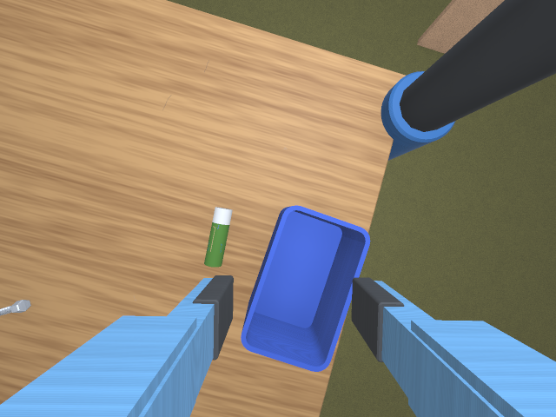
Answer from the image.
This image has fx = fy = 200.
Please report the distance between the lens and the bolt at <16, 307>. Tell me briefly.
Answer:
About 0.227 m.
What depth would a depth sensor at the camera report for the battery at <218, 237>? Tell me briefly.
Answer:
Roughly 0.229 m from the viewpoint.
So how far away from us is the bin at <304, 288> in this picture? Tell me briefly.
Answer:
0.251 m or so.
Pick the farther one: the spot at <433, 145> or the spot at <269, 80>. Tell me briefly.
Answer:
That's the spot at <433, 145>.
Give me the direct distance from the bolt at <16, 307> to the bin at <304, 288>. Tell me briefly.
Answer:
Best guess: 0.339 m.
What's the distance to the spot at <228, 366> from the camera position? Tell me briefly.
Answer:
0.249 m or so.
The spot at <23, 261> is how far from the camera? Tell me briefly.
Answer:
I'd estimate 0.240 m.
